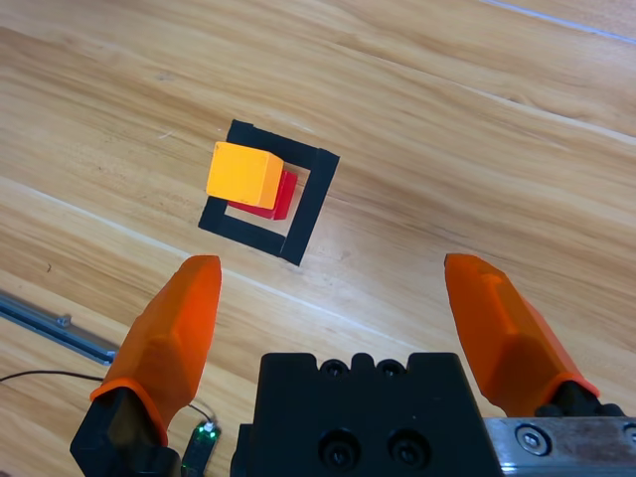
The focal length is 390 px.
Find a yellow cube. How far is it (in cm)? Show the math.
Pixel: (245, 174)
Edges: (211, 167), (279, 182)
Apparent span = √((279 - 211)² + (182 - 167)²) = 70 px
Physical span ≈ 4.9 cm
Depth = focal length · physical span / apparent span = 390 · 4.9 / 70 = 27.3 cm
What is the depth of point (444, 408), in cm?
7.3
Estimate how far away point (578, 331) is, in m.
0.316
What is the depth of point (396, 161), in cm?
32.9
